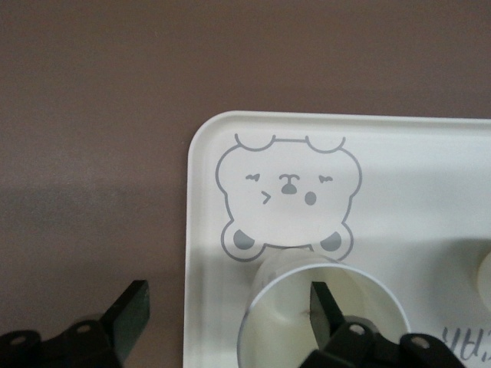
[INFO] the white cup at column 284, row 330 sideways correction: Right by 3.5 cm
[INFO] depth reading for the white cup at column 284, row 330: 20.3 cm
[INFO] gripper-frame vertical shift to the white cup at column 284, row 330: Down by 4.0 cm
